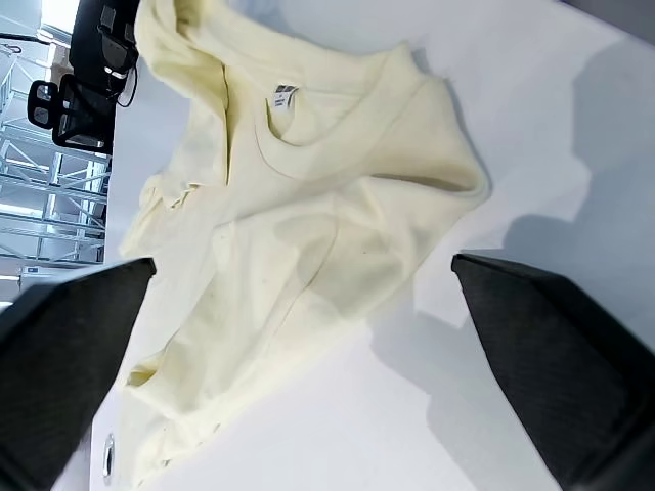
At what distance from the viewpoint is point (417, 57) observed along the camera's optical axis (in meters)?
0.118

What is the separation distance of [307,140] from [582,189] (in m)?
0.121

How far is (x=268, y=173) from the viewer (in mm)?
192

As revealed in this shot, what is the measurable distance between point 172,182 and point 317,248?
0.248 meters

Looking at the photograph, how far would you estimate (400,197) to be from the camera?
0.354 feet

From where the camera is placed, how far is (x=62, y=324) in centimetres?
6.2

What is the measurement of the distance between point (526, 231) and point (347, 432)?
0.319 ft

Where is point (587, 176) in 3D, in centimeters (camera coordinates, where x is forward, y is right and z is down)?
(8.0, 6.8, -2.1)

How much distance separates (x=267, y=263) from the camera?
0.158m

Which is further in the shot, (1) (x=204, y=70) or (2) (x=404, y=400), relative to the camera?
(1) (x=204, y=70)

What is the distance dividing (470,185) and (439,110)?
29 mm

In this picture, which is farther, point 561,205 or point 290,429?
point 290,429

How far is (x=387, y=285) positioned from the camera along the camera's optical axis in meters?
0.115

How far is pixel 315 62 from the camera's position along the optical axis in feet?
0.518

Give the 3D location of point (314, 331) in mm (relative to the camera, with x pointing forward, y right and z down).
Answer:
(133, -4, 32)

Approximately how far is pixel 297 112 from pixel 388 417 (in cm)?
15.5

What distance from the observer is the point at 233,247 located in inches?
7.58

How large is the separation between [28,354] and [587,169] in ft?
0.426

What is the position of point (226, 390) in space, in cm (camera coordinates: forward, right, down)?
(17.1, -5.4, 7.3)

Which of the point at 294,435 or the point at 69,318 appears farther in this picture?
the point at 294,435

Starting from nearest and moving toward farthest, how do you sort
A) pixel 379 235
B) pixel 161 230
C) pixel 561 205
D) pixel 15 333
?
pixel 15 333 → pixel 561 205 → pixel 379 235 → pixel 161 230

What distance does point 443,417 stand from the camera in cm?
9.8

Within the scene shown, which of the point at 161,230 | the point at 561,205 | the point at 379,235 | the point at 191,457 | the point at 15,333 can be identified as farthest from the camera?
the point at 161,230
